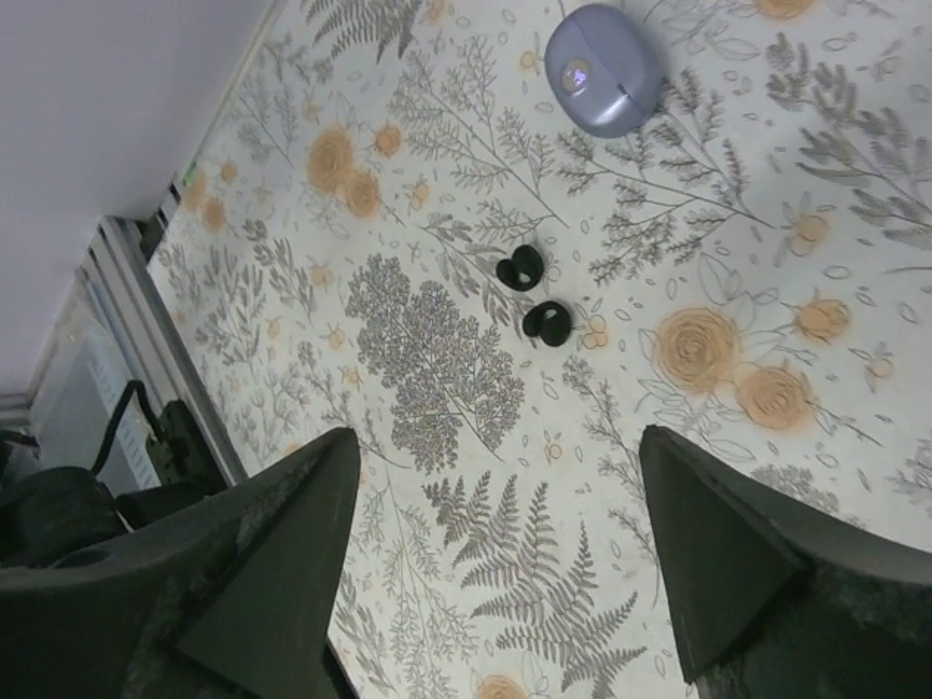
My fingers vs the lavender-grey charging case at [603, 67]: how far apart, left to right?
Right: 0.047 m
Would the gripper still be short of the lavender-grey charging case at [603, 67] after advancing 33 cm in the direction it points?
No
